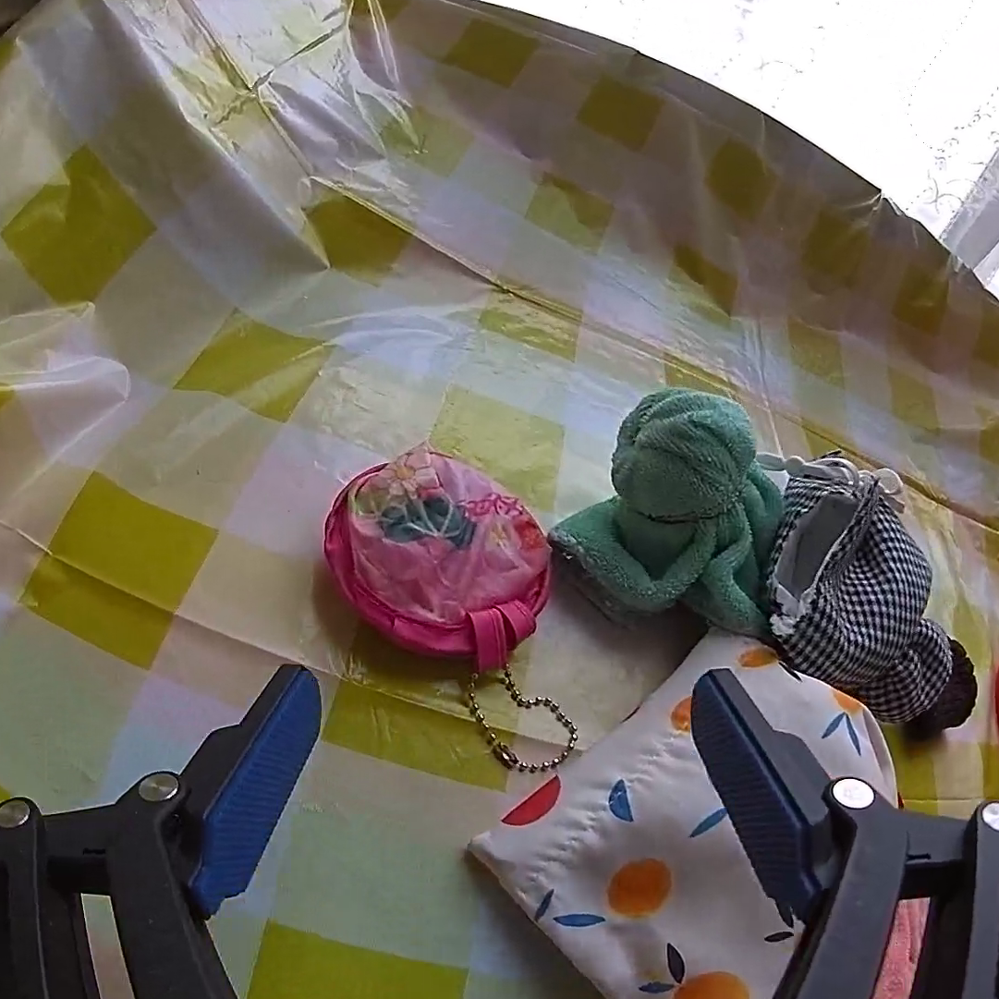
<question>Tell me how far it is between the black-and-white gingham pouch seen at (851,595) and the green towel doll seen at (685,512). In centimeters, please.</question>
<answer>Approximately 7.5 centimeters</answer>
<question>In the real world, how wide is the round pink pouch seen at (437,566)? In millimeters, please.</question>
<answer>Approximately 75 millimeters</answer>
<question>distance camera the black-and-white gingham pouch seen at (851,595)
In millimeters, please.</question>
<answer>Approximately 183 millimeters</answer>
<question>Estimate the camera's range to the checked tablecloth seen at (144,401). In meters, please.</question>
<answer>Approximately 0.196 meters</answer>
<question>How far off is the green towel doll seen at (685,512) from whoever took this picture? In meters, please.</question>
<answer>Approximately 0.189 meters</answer>
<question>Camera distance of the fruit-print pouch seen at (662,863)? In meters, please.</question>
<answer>Approximately 0.127 meters</answer>
